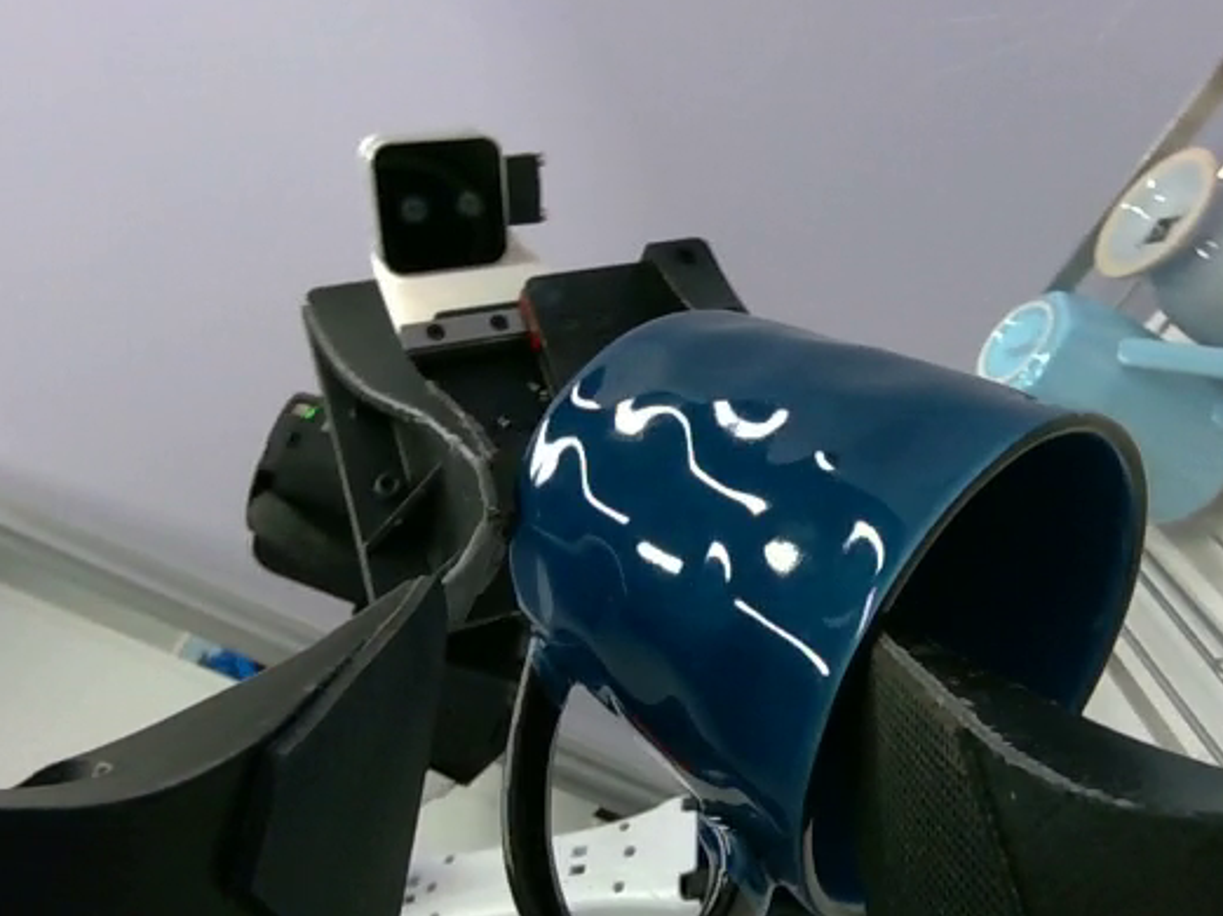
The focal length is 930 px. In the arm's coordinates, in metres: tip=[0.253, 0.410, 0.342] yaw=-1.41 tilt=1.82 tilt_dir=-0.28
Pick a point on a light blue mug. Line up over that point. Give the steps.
Light blue mug: at (1132, 393)
Going straight down, the gripper lands at: (625, 576)
Offset right in the image ≈ 0.071 m
Offset up in the image ≈ 0.260 m
Image right, in the arm's axes = (cos(yaw), sin(yaw)) = (cos(-1.41), sin(-1.41)) = (0.160, -0.987)
Image up, in the arm's axes = (-sin(yaw), cos(yaw)) = (0.987, 0.160)
Move = offset right * image right + offset up * image up = 0.071 * (0.160, -0.987) + 0.260 * (0.987, 0.160) = (0.268, -0.028) m
Goal = tip + move = (0.253, 0.410) + (0.268, -0.028) = (0.521, 0.382) m
Distance to move = sqrt(0.268^2 + (-0.028)^2) = 0.269 m
Lined up before moving (within 0.02 m)? 0.269 >= 0.02, so no
